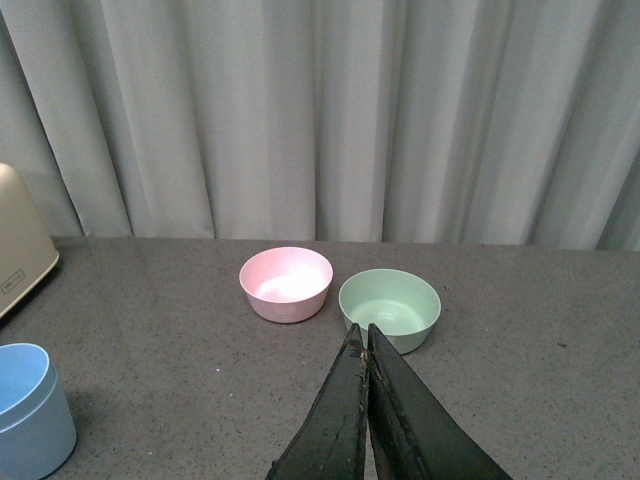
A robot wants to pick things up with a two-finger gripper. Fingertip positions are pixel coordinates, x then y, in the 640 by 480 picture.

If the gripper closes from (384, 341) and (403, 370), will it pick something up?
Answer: Yes

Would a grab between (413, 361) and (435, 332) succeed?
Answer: No

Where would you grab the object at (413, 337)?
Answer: [[397, 333], [427, 365]]

